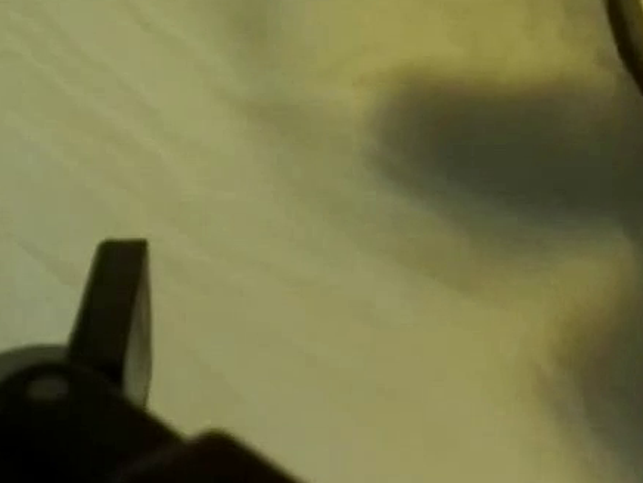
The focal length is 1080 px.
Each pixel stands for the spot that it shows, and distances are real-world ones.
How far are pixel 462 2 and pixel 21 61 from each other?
18.9 centimetres

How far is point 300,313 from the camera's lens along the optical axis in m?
0.374

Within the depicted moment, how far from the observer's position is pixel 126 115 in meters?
0.390

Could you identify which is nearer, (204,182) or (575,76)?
(575,76)

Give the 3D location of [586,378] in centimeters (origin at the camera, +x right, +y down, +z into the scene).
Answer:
(7.9, 4.0, 33.7)

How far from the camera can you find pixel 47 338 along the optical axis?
464 millimetres

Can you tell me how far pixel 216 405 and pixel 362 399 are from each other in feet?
0.209

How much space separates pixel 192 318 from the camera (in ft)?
1.315

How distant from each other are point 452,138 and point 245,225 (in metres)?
0.086

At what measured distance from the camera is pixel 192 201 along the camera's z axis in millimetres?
384

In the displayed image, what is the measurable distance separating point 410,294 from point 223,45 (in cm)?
10.1

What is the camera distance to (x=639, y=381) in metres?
0.338

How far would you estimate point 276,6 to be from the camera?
335 millimetres

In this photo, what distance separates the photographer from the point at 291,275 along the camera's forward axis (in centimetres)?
37.1

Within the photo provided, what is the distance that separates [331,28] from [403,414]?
12.9cm

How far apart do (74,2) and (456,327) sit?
0.180 m

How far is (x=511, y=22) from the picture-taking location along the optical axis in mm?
314

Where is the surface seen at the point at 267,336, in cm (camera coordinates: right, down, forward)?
(-2.0, 3.3, 38.6)

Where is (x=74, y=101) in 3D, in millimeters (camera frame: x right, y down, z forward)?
(-94, -53, 404)
